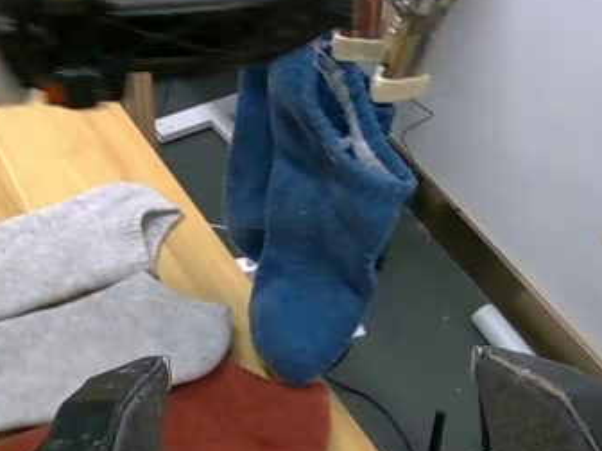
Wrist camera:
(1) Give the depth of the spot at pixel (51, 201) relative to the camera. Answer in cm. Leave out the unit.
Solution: 46.2
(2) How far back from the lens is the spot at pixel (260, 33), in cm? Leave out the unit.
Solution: 20.8
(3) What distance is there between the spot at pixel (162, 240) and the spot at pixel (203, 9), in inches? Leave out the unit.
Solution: 10.1
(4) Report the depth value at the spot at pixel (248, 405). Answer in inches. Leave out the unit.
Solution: 13.9
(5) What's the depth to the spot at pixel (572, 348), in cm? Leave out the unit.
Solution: 117.3
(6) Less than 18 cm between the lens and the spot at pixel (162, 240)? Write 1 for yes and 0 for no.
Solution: 0
